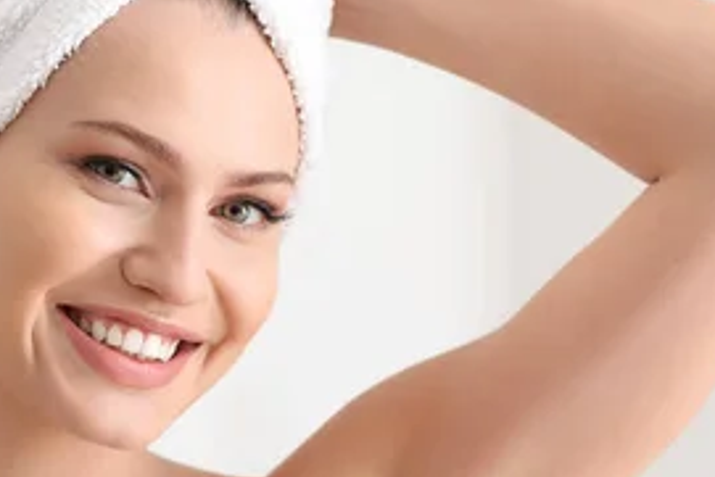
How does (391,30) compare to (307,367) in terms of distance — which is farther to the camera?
(307,367)

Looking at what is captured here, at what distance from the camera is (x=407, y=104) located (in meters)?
2.43

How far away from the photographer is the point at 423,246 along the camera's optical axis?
253 centimetres

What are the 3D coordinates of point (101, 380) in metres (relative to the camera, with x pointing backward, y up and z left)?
(-0.79, -0.05, 0.10)

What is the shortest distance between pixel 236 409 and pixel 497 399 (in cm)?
112

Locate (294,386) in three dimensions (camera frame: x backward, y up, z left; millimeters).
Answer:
(-2100, -145, 62)

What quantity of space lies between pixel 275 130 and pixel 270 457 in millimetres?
1275

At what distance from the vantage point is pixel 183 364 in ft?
2.66

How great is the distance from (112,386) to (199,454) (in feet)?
3.65

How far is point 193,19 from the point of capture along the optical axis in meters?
0.80

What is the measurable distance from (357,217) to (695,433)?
72 centimetres

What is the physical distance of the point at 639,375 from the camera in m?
0.86

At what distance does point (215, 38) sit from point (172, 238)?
8 cm

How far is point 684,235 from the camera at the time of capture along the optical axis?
0.87 metres

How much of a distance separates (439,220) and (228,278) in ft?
5.89

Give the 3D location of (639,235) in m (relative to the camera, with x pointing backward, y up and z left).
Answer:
(-0.88, 0.00, -0.11)

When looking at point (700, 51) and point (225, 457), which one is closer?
point (700, 51)

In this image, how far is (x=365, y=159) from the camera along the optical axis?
2.27 metres

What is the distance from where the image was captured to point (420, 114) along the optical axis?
2490 millimetres

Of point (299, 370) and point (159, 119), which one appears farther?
point (299, 370)

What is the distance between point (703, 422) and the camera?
2.75 m
